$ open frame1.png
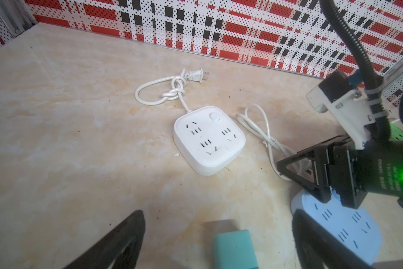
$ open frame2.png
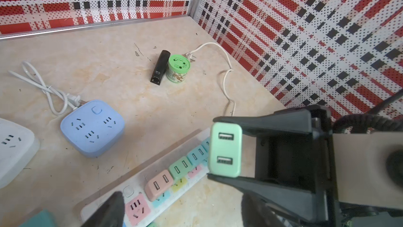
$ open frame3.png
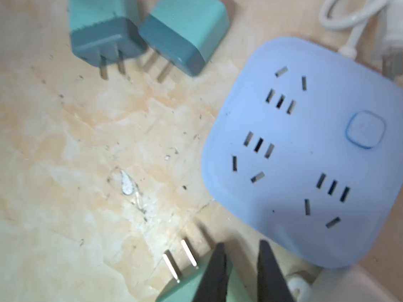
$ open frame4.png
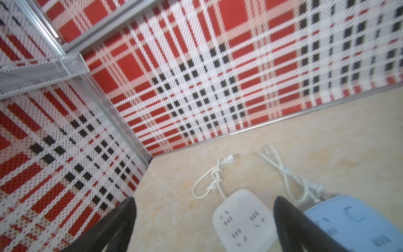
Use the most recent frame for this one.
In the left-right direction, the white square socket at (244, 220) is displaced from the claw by 7.4 cm right.
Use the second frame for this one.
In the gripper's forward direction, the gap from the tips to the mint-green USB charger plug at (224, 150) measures 4.1 cm.
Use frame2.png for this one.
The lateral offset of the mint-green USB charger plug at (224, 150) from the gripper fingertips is 3.5 cm right.
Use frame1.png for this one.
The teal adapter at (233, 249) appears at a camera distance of 15.8 cm.
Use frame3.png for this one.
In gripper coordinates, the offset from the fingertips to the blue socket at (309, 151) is 3.9 cm right, 1.9 cm up and 4.3 cm forward.
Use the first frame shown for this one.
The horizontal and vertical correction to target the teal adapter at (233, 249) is 1.7 cm right and 8.5 cm down.
